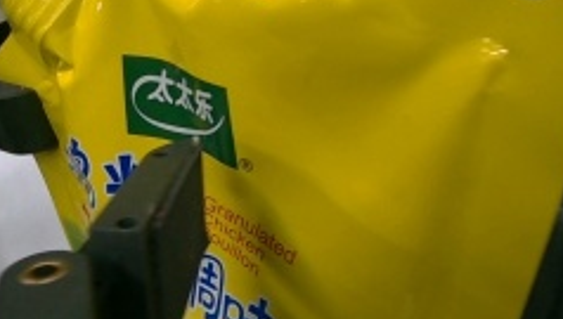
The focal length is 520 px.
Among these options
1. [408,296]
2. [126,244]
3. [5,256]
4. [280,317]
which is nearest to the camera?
[126,244]

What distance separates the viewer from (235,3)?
9.9cm

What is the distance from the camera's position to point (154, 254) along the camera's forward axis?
0.072m

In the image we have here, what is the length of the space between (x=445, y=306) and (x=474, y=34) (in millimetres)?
48

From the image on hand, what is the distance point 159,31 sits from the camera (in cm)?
11.7

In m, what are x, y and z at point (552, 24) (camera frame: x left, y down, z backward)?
(-0.036, -0.018, -0.068)

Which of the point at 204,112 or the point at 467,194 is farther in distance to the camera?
the point at 204,112

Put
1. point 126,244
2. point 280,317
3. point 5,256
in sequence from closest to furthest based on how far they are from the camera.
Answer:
1. point 126,244
2. point 280,317
3. point 5,256

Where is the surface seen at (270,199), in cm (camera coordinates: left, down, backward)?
(0.2, 0.8, -10.8)

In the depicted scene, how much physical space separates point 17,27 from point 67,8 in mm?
18

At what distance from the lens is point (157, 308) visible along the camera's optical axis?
0.074m

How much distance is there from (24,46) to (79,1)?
24 millimetres

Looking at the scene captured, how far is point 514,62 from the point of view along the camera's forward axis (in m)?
0.073

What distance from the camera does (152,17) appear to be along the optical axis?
0.384ft

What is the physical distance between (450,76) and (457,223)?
0.080ft

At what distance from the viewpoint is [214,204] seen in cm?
12.1

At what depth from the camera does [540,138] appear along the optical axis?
73 mm

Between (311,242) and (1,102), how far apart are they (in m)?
0.098

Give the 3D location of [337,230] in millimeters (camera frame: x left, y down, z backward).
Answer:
(-11, 14, -98)

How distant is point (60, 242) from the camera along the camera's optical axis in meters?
0.308

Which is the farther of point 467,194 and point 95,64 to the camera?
point 95,64

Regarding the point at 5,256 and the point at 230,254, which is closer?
the point at 230,254

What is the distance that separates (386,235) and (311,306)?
0.088 ft
